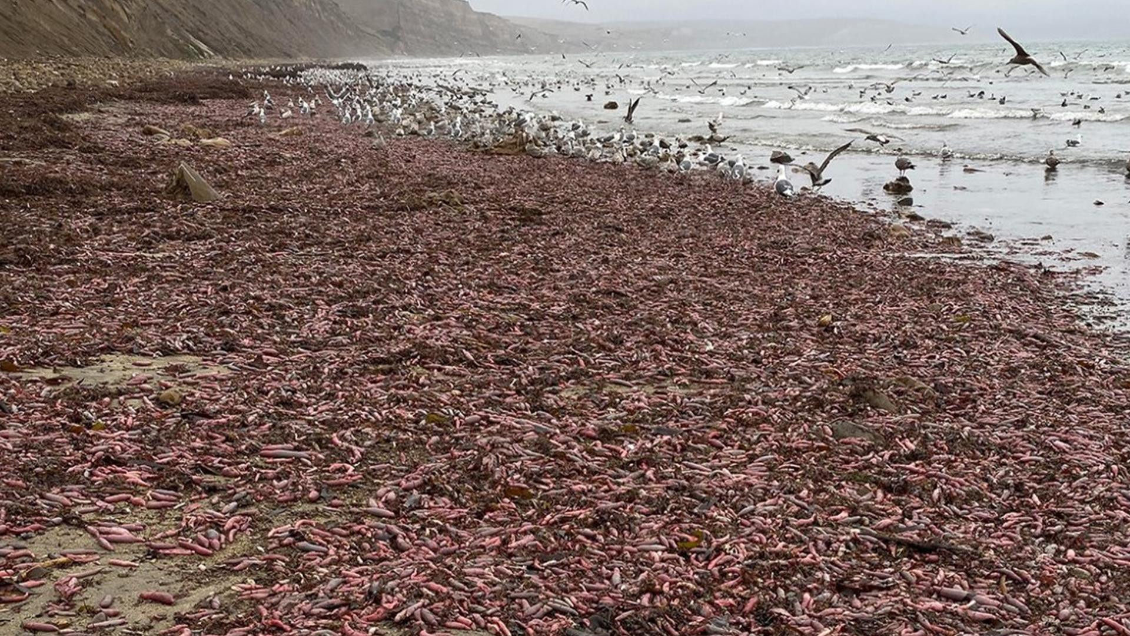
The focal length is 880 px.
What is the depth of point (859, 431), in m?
6.324
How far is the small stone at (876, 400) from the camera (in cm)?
686.3
